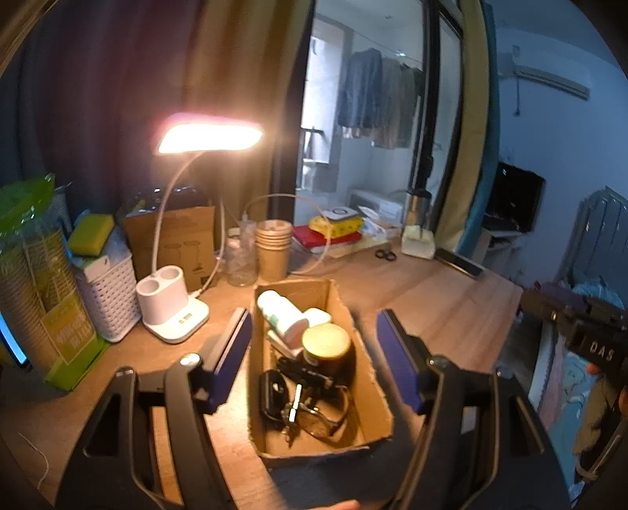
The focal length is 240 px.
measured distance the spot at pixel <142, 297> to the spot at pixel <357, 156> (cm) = 257.0
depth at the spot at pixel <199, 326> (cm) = 34.2
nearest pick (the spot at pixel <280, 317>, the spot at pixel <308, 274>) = spot at pixel <280, 317>
